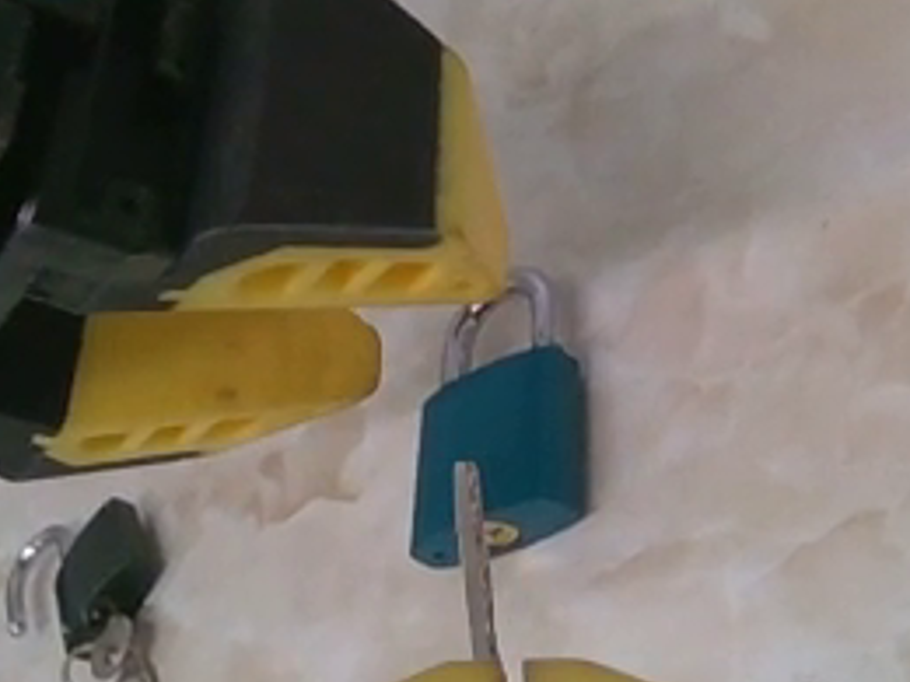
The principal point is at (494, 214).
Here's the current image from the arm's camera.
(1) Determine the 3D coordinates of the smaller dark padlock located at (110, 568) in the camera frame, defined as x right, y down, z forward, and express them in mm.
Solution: (-98, 90, 350)
